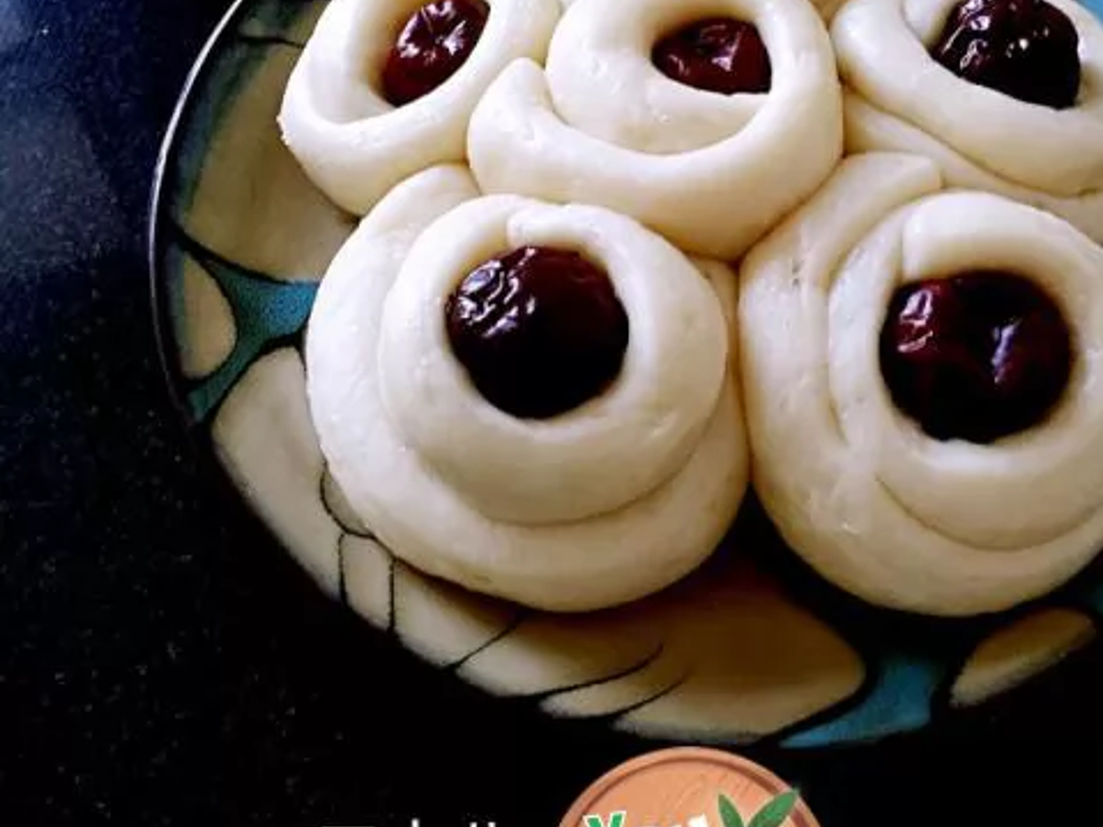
Q: Judging by the image, how wide do you think the glossy dark fruit located at column 975, row 355 is? I need it in centimetres. Leave out the unit.
A: 3.8
Q: What's the distance to the pile of buns located at column 717, row 243 from the camera position? I need it in centimetres. Leave out the unit.
A: 51.6
Q: Please estimate how far the plate with blue glaze located at column 751, row 590 lies from the pile of buns located at column 717, row 243. I need it in centimetres. Leave out the unit.
A: 7.2
Q: How far do you reckon the swirl-shaped bun located at column 878, row 452 is from the glossy dark fruit located at column 975, row 355? I need it in centimetres. Leave out the unit.
A: 2.9
